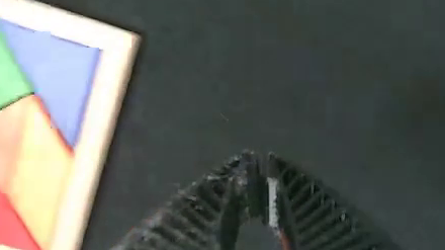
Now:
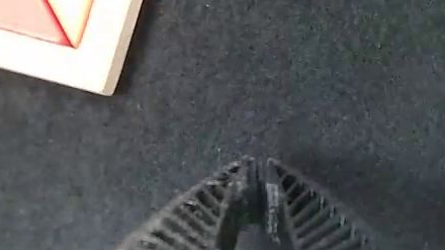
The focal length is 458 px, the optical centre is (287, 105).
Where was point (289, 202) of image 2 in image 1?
on the gripper
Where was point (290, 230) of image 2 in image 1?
on the gripper
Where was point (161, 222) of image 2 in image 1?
on the gripper
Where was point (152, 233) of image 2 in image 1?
on the gripper
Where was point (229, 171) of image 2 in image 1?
on the gripper
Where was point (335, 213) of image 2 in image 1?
on the gripper
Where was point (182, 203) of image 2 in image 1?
on the gripper
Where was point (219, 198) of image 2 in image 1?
on the gripper
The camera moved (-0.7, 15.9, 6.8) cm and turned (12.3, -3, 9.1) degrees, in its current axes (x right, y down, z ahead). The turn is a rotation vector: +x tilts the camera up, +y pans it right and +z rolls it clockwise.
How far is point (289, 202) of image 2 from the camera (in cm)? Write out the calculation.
In image 1: it moves with the camera, so can't triangulate
Depth: about 11.3 cm
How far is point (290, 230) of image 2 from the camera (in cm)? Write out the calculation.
In image 1: it moves with the camera, so can't triangulate
Depth: about 10.1 cm
